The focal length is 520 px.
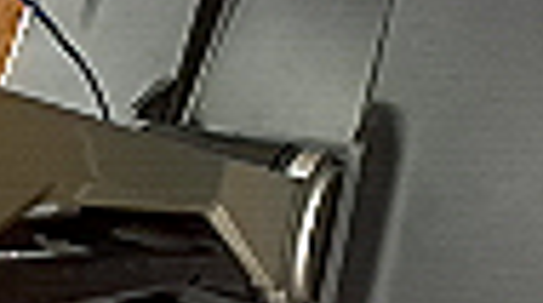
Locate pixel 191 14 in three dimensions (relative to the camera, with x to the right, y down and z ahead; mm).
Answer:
(-79, -135, 510)

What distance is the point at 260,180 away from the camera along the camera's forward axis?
306mm

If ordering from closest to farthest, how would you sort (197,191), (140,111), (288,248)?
(197,191) < (288,248) < (140,111)

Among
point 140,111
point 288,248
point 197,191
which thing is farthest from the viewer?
point 140,111

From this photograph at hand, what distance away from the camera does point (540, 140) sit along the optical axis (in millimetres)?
375

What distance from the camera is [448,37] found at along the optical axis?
408 mm

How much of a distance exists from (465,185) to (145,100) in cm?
29.5

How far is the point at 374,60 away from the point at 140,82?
0.742 feet

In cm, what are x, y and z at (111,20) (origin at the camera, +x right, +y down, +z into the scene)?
(-16.6, -13.7, 53.6)

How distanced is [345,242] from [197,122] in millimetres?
206

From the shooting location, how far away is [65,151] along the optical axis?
0.19 meters

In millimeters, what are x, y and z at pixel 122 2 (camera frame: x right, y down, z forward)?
(-154, -155, 538)

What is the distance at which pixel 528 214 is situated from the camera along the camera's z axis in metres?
0.37

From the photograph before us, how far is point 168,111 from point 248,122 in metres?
0.08

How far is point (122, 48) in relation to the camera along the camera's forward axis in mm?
524

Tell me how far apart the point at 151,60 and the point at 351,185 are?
0.25 meters

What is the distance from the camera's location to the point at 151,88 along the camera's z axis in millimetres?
498

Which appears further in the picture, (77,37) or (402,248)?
(77,37)

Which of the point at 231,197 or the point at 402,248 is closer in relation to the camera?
the point at 231,197

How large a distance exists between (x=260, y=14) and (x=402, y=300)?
0.30m

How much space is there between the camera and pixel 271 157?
0.37 meters

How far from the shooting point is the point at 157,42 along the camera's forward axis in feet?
1.69

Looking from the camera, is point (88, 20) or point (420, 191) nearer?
point (420, 191)
